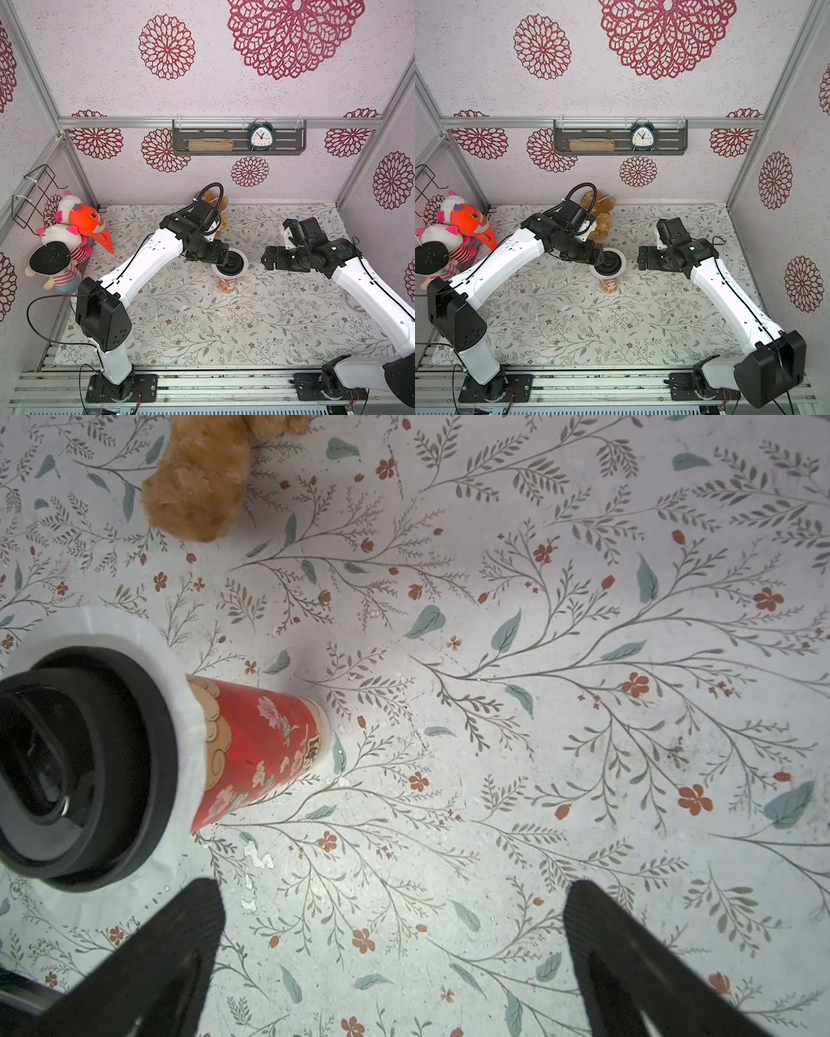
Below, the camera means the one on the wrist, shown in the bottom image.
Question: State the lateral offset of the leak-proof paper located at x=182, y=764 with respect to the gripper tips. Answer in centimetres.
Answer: Measured sideways from the fingers, the position of the leak-proof paper located at x=182, y=764 is 8.4 centimetres to the left.

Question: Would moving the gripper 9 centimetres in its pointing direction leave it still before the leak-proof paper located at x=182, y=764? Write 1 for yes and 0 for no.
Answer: 0

